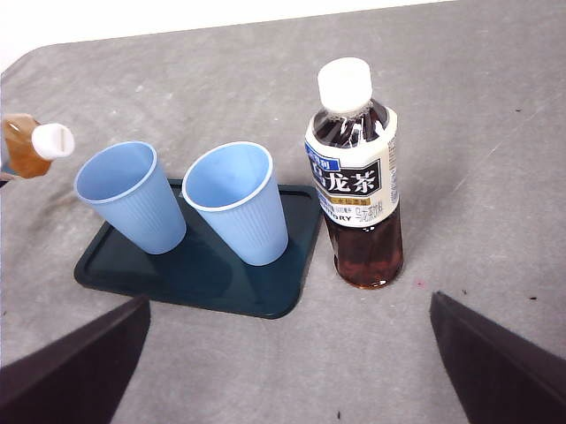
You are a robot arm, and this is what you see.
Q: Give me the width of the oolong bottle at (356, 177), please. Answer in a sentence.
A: A gripper closing on the oolong bottle at (356, 177) needs an opening of about 2.1 inches.
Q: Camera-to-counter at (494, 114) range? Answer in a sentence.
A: The distance from the camera to the counter at (494, 114) is 18.5 inches.
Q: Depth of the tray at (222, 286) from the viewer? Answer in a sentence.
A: The camera is separated from the tray at (222, 286) by 15.8 inches.
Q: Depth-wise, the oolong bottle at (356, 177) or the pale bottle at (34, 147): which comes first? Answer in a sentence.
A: When the oolong bottle at (356, 177) and the pale bottle at (34, 147) are compared by distance to the camera, the closer is the oolong bottle.
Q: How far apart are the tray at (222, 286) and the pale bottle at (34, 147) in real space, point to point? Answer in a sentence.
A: The vector from the tray at (222, 286) to the pale bottle at (34, 147) has a length of 8.8 inches.
